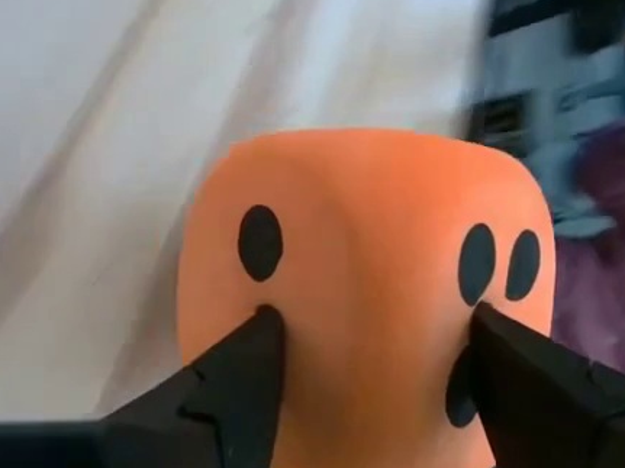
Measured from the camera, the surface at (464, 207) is 95 mm away.
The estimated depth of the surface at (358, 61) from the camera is 255 mm.
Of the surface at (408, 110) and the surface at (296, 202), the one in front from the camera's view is the surface at (296, 202).
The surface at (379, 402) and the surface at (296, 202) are 44 mm apart.
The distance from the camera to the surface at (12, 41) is 134 mm.
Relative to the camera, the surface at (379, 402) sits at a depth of 92 mm.
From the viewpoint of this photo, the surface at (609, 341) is 674 mm away.
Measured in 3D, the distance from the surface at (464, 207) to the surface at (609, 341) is 727 mm.
